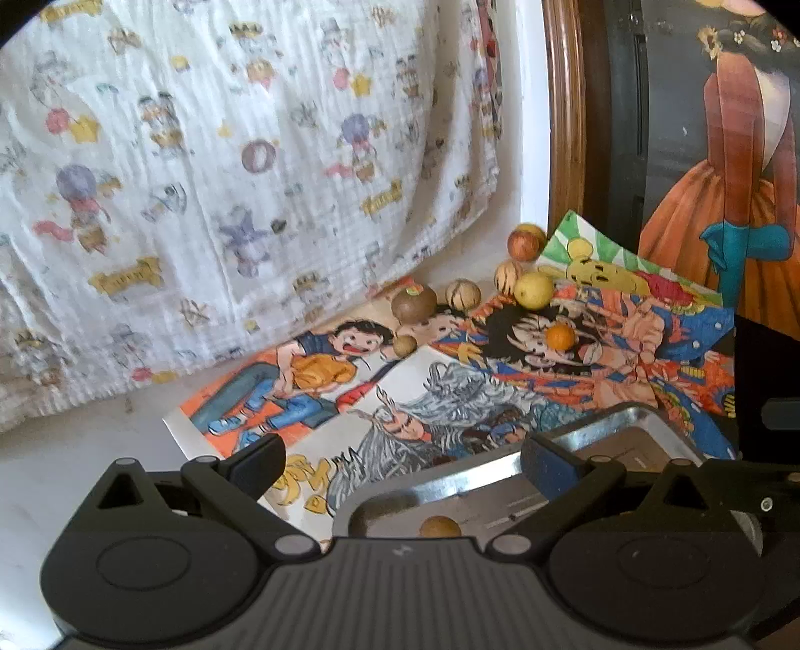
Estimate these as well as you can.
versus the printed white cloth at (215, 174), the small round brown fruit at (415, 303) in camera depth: farther
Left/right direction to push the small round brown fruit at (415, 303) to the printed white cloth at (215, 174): left.
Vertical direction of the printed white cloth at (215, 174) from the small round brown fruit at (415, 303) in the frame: up
